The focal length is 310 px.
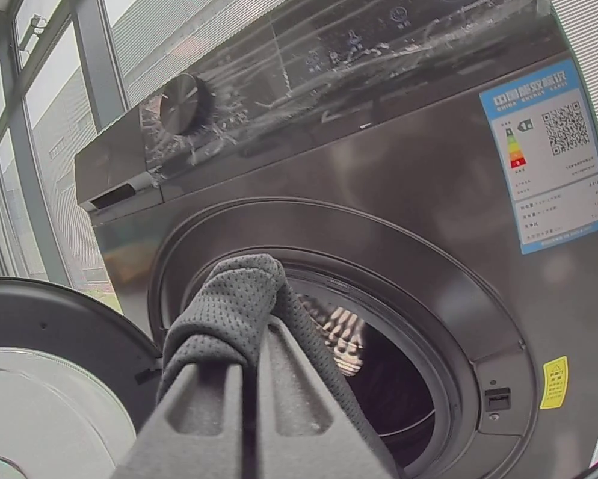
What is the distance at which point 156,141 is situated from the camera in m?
0.29

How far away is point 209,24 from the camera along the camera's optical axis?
90.0cm

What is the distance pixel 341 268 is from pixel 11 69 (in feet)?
10.41

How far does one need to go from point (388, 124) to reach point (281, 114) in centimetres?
8.0

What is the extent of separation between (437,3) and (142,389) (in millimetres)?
513

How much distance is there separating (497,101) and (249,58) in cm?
18.8

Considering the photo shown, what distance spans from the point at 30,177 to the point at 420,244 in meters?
2.79

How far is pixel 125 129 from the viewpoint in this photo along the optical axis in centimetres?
32.2

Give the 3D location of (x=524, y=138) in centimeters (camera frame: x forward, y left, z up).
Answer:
(17.2, -14.5, 5.3)

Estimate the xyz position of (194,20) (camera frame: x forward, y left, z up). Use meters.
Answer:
(0.921, 0.375, 0.801)

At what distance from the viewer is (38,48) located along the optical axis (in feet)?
4.70

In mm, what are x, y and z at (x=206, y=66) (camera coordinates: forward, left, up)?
(247, 83, 157)

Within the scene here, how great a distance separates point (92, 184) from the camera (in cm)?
37.7

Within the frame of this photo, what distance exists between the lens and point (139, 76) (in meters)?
1.14

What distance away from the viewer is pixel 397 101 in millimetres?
193

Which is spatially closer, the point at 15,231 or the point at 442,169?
the point at 442,169

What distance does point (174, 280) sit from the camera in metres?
0.37

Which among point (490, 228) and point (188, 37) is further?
point (188, 37)

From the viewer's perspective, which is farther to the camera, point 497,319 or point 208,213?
point 208,213

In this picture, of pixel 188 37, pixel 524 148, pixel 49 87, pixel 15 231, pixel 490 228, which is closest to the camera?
pixel 524 148

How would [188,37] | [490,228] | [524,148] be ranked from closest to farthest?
[524,148] → [490,228] → [188,37]

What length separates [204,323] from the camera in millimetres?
77

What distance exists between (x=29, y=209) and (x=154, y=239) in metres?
2.50
